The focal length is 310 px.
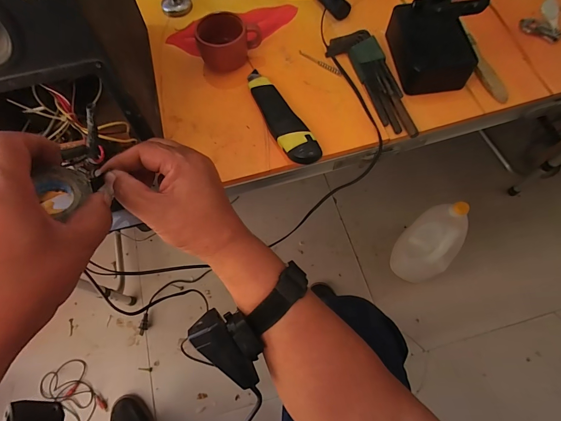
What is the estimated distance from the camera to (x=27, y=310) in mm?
168

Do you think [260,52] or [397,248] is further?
[397,248]

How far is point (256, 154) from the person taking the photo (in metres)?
0.374

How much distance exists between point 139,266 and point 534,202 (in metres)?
1.135

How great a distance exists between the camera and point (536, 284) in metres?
0.917

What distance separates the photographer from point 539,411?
0.746 metres

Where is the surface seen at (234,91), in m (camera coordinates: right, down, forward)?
(-0.062, -0.158, 0.416)

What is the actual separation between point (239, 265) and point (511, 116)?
0.420 meters

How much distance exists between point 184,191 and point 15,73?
0.160 metres

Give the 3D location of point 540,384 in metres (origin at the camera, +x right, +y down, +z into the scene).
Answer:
(0.619, 0.416, 0.730)

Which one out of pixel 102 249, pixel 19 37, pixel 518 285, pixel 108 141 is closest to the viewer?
pixel 19 37

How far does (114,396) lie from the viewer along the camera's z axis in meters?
0.734

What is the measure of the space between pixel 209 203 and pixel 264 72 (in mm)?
253

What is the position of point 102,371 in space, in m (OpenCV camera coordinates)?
(-0.456, 0.412, 0.757)

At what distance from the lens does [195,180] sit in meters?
0.251

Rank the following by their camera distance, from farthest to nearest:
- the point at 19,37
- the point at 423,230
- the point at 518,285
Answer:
the point at 518,285
the point at 423,230
the point at 19,37

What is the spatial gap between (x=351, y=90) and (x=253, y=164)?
0.544 feet

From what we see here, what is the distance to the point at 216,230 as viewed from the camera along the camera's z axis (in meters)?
0.254

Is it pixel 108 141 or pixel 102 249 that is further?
pixel 102 249

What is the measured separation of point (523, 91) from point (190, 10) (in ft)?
1.567

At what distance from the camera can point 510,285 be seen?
1.002 meters

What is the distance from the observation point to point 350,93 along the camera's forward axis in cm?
40.8

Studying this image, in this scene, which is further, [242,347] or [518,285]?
[518,285]
